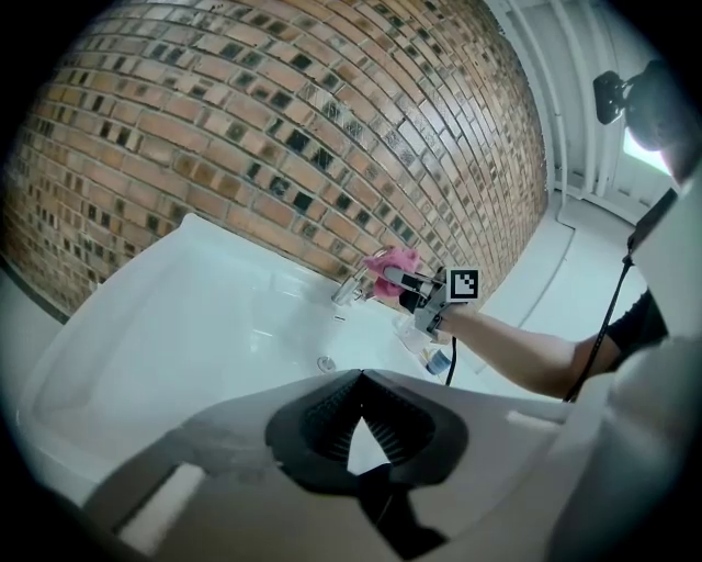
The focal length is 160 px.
camera range to the spot at [207, 319] (inches): 11.1
estimated depth of the spot at [423, 338] (inches): 24.4
the spot at [465, 159]–the spot at [296, 212] distance (inches): 26.2
the spot at [350, 304] camera range (inches): 24.1
more remote of the spot at [431, 388] and the spot at [465, 159]: spot at [465, 159]
d(the spot at [423, 338], the spot at [207, 319]) (inches): 27.5
the spot at [422, 330] depth estimate (inches): 12.6
